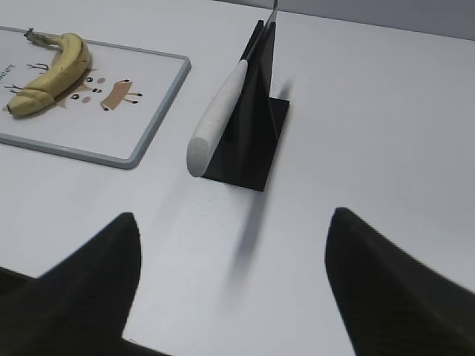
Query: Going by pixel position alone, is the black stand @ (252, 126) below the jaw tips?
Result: No.
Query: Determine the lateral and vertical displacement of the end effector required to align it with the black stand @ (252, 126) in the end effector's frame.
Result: 0.026 m to the right, then 0.063 m down.
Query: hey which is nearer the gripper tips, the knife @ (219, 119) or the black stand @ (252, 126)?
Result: The knife.
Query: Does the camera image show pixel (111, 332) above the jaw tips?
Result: No.
